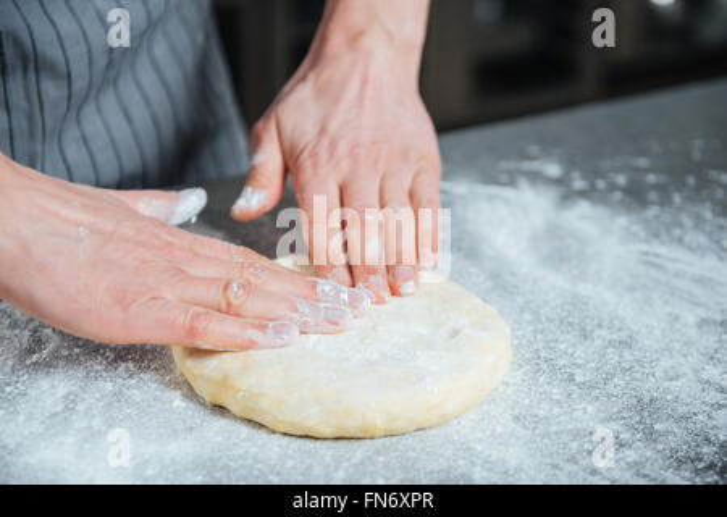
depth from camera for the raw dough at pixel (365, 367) 30.4 inches
